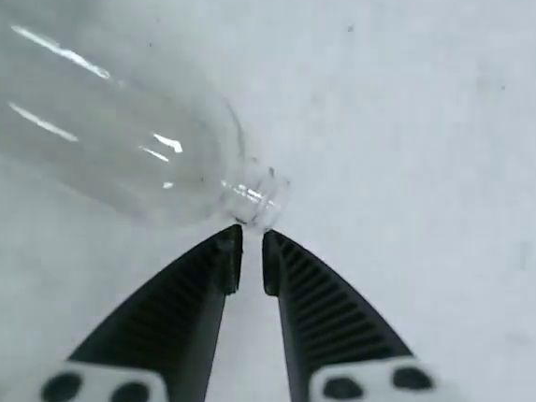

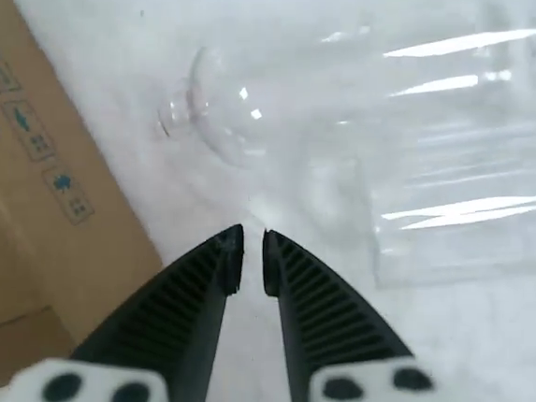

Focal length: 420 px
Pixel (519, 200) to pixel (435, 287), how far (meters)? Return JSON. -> {"answer_m": 0.043}
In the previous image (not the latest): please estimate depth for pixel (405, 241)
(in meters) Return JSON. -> {"answer_m": 0.152}
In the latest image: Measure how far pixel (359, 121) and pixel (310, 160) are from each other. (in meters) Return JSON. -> {"answer_m": 0.022}
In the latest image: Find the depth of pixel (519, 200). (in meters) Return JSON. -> {"answer_m": 0.144}
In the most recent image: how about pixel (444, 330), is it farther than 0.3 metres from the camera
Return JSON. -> {"answer": false}
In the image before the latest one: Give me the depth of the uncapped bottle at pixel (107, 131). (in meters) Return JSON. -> {"answer_m": 0.142}
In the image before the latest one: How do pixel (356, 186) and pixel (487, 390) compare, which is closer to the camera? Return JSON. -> {"answer": "pixel (356, 186)"}
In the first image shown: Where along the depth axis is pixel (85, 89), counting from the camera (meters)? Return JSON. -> {"answer_m": 0.138}
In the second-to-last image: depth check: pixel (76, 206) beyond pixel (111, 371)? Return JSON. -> {"answer": true}
